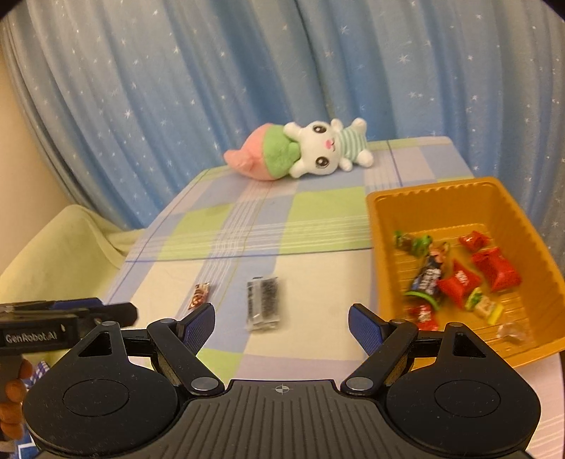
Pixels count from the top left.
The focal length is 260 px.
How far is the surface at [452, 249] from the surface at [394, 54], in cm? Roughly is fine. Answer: I get 55 cm.
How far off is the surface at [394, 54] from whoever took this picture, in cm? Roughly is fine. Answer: That's 52 cm.
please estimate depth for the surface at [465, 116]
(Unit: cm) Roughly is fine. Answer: It's roughly 60 cm from the lens.
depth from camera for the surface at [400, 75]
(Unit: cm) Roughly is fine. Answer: The surface at [400, 75] sits about 55 cm away.
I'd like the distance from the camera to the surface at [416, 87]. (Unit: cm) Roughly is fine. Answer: Maybe 55 cm.
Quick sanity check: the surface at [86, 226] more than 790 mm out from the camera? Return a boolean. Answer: true
